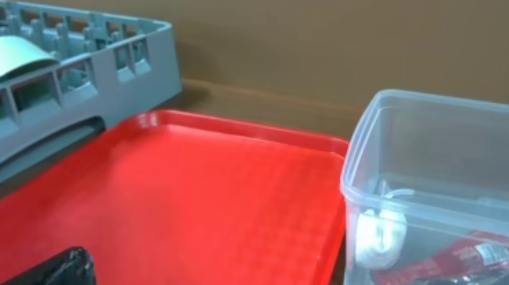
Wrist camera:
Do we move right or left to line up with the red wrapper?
right
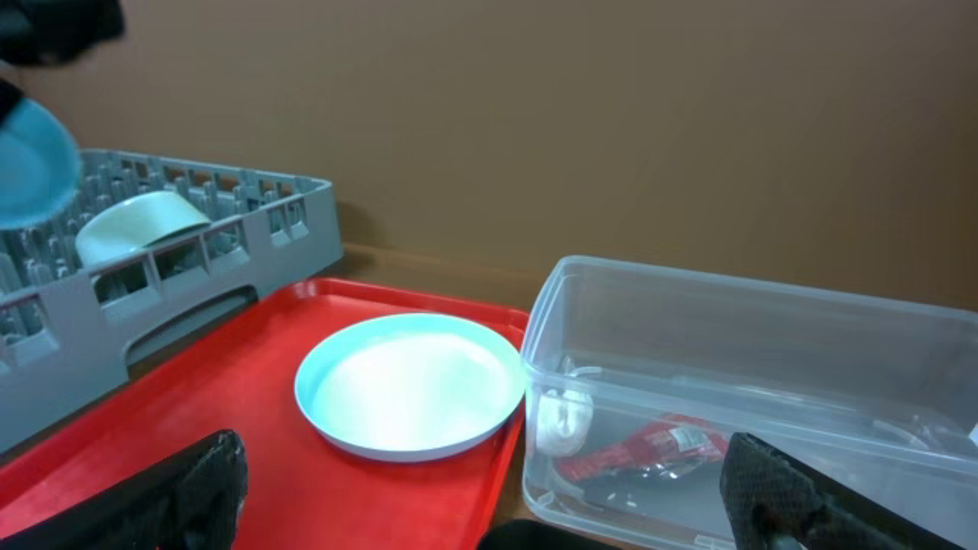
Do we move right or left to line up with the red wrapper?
right
